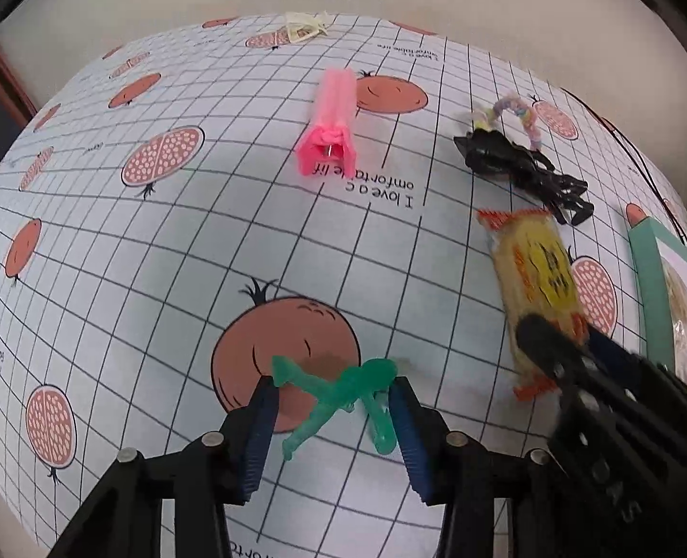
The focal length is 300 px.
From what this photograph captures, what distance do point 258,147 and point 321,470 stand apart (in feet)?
0.629

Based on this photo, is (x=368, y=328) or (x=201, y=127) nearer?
(x=368, y=328)

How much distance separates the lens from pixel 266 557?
3.52 inches

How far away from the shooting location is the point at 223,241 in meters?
0.150

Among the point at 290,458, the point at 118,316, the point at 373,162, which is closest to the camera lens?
the point at 290,458

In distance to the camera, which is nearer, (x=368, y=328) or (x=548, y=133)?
(x=368, y=328)

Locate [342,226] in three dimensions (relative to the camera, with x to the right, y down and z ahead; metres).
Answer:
(0.000, -0.028, 0.155)

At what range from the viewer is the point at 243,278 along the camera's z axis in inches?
5.60

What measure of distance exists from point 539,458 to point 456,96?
0.267 meters

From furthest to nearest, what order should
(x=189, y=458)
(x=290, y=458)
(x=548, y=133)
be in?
(x=548, y=133) → (x=290, y=458) → (x=189, y=458)

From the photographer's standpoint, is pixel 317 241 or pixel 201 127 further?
pixel 201 127

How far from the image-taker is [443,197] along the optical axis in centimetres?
16.5

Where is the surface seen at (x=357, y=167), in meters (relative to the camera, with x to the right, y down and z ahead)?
(0.009, -0.068, 0.171)

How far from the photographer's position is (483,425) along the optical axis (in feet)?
0.389

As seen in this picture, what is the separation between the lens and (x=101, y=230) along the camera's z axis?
0.503 ft

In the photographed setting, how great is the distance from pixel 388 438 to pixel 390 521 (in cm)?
4.5

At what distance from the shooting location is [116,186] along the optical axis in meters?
0.168

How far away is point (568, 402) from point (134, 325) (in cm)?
20.4

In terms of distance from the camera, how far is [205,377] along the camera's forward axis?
0.123 meters

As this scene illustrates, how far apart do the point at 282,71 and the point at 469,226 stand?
8.49 inches

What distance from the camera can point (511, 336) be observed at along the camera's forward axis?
132mm

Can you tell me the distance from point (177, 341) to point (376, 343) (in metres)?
0.099

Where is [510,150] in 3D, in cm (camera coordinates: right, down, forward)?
(10.5, -8.4, 15.1)
